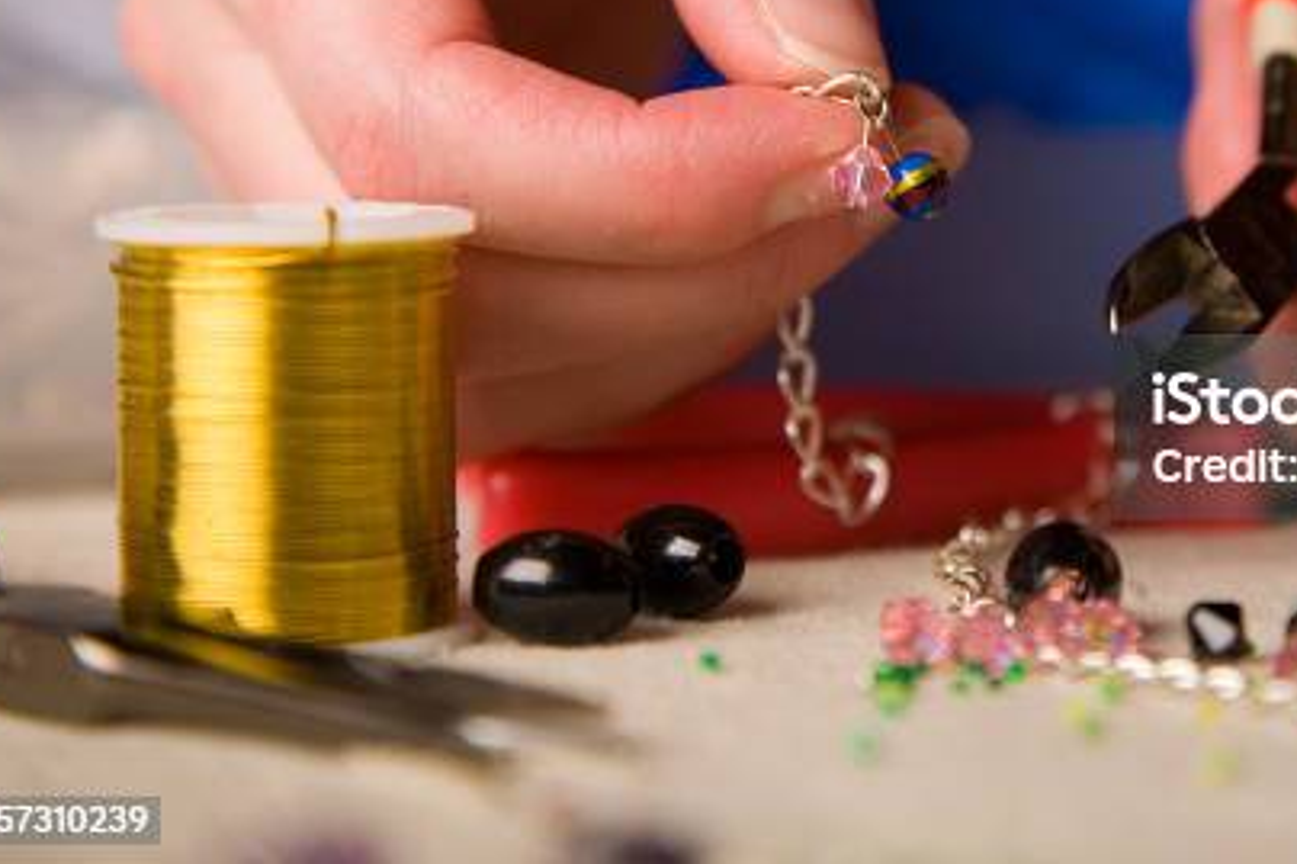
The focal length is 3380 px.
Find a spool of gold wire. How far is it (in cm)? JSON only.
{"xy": [287, 419], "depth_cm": 37.9}
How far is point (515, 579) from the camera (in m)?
0.389
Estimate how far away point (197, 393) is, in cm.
37.8
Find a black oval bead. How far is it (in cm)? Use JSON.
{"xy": [557, 589], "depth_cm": 38.8}
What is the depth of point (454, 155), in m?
0.396
